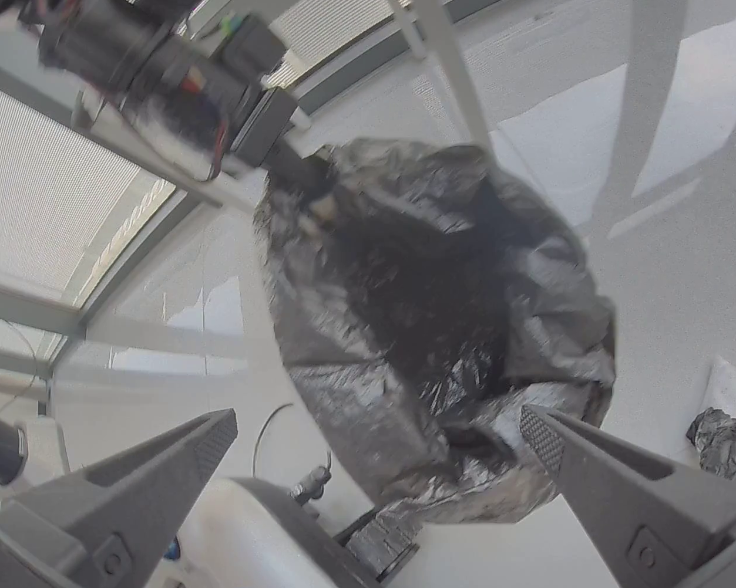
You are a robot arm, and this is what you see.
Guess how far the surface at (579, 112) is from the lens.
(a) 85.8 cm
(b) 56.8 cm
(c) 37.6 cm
c

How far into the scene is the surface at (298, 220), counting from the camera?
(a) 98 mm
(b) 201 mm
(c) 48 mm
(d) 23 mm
b

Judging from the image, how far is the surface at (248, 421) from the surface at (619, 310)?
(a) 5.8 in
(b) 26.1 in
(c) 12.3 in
b

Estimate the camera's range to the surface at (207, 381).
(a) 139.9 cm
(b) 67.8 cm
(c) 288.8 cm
b

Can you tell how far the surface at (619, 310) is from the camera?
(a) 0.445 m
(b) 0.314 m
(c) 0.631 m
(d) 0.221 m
b

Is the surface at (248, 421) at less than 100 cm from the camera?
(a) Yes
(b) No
a

